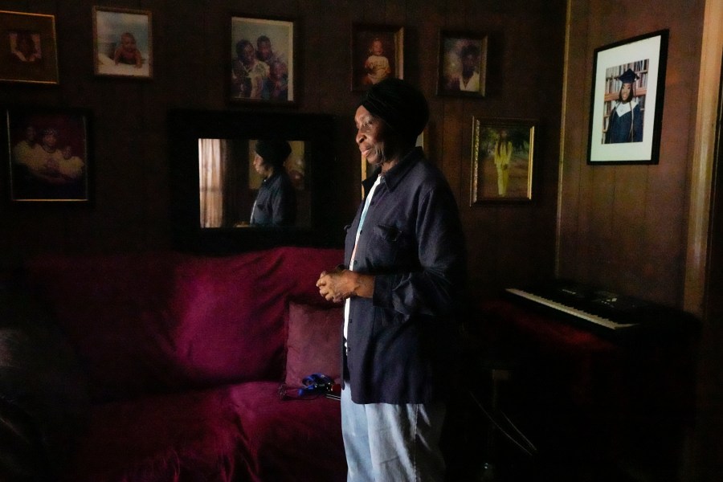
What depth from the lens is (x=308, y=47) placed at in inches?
102

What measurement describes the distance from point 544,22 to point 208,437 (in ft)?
8.08

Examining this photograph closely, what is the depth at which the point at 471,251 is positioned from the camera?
9.61 feet

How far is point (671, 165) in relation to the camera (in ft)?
7.66

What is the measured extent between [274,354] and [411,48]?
1.53m

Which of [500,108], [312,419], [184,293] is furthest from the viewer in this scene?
[500,108]

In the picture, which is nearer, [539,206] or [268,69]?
[268,69]

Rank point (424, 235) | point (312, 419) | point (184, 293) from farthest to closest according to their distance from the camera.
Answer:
point (184, 293), point (312, 419), point (424, 235)

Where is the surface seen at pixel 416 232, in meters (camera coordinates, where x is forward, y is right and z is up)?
(1.42, 0.13, 0.02)

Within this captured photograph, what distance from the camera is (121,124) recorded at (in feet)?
7.85

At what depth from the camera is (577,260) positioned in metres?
2.92

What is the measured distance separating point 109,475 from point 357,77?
1867 millimetres

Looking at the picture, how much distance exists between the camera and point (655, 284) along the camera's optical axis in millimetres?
2430

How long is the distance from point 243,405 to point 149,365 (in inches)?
16.6

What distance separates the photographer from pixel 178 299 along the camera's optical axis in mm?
2283

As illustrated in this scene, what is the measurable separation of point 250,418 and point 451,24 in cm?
198

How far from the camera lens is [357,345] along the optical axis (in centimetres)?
148

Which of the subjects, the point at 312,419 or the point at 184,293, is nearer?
the point at 312,419

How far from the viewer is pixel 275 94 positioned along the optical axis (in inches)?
101

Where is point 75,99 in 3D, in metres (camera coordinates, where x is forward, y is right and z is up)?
(2.33, -1.14, 0.57)

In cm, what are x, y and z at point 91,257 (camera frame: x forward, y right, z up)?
(226, -105, -6)

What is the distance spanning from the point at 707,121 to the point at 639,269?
0.68 meters

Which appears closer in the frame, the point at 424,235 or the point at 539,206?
the point at 424,235
